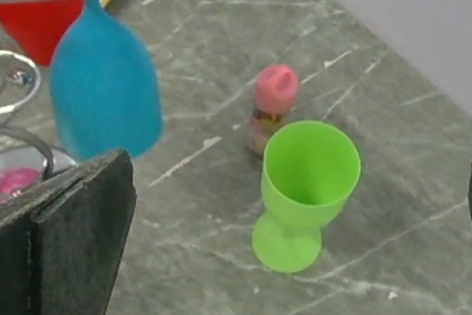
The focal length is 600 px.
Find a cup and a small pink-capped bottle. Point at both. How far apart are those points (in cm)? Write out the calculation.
Cup: at (310, 164), depth ≈ 55.9 cm
Small pink-capped bottle: at (277, 83), depth ≈ 59.5 cm
Difference in the image plane ≈ 8.3 cm
Depth difference = 59.5 − 55.9 = 3.6 cm
Distance = √(difference in the image plane² + depth difference²) = √(8.3² + 3.6²) = 9.0 cm
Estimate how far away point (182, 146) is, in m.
0.683
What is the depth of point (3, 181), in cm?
59.7
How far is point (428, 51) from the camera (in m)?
0.781
